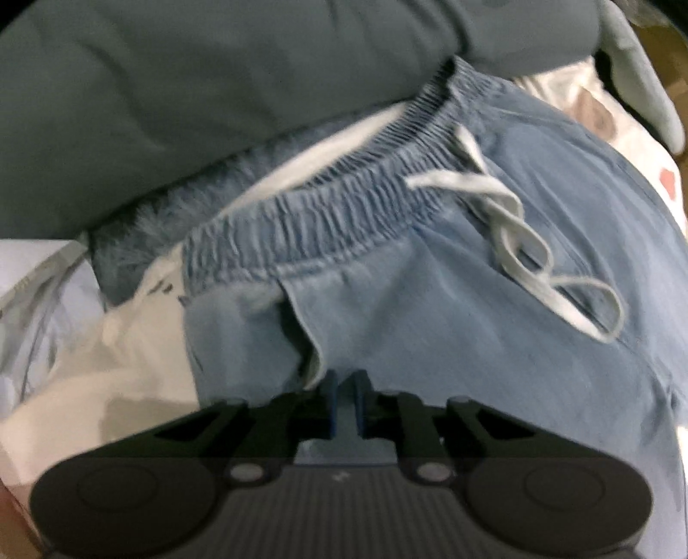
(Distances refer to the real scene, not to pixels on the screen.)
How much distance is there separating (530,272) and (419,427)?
0.15 m

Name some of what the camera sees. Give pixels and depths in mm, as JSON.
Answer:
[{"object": "grey-green garment", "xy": [193, 95], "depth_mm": 136}, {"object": "white drawstring", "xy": [520, 241], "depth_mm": 182}, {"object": "gathered elastic waistband", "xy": [344, 206], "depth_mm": 171}]

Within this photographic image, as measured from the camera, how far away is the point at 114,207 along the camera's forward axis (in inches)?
6.69

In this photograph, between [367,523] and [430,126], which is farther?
[430,126]

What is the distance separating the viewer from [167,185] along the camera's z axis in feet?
0.68

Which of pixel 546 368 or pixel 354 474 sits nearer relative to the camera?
pixel 354 474

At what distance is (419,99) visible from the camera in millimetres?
238

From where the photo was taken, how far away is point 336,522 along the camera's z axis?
0.148 ft

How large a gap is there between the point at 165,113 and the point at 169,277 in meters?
0.10

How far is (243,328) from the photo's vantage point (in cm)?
14.1

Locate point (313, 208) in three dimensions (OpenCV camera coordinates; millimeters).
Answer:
(-16, -48, 163)

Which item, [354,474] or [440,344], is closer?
[354,474]

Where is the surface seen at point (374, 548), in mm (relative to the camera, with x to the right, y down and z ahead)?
(5, 41, 39)

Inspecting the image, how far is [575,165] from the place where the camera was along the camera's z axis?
0.751ft

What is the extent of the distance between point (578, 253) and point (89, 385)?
341 millimetres

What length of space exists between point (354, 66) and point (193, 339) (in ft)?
0.67

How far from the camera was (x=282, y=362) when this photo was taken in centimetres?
14.6

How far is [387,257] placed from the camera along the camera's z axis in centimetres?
17.8
